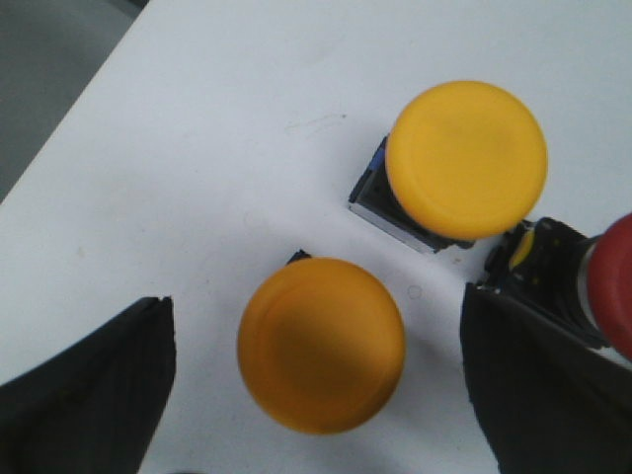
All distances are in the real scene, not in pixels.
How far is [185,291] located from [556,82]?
169 mm

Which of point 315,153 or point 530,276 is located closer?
point 530,276

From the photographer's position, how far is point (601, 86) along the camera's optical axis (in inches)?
7.83

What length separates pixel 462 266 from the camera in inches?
7.43

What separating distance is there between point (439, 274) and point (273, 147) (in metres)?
0.082

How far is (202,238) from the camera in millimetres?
186

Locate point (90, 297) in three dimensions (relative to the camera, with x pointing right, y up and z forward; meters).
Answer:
(-0.084, -0.031, 0.182)

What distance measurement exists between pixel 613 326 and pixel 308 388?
72 mm

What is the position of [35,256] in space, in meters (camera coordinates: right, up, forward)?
(-0.105, -0.015, 0.183)

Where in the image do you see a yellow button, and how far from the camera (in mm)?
(321, 344), 108 mm

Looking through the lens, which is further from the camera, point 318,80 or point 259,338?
point 318,80

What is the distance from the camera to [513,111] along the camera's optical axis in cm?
11.8

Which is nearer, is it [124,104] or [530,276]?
[530,276]

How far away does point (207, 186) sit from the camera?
188mm

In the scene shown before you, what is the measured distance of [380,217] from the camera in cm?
16.7

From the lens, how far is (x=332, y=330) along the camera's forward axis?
0.109 metres

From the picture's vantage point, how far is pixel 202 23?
0.196 m

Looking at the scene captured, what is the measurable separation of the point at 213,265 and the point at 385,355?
0.094 m
